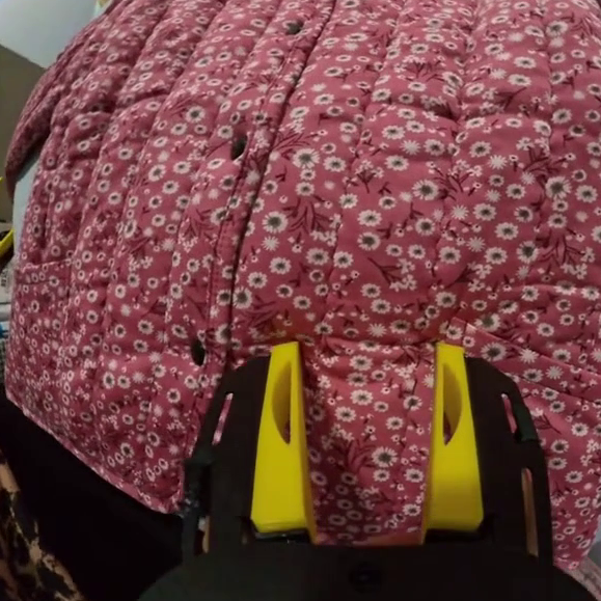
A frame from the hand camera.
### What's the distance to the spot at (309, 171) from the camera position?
15.1 centimeters

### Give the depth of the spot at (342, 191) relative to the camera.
15.1 centimeters

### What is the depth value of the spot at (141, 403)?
18.0 centimeters

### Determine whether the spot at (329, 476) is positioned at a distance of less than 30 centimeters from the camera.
yes

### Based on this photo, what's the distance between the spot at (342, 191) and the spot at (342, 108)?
5.2 centimeters

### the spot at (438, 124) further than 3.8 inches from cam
yes

